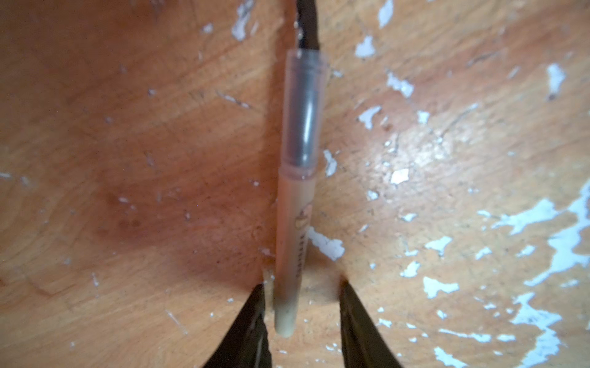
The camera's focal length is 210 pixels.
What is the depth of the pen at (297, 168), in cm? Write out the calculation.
Physical size ≈ 1.2 cm
Opposite edges: (279, 167), (315, 169)
Apparent size = √((315 − 279)² + (169 − 167)²) = 36 px
Depth = focal length × physical size ÷ apparent size = 210 × 1.2 ÷ 36 = 7.0 cm
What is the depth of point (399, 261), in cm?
8.8
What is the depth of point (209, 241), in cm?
8.6
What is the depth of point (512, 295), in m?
0.095
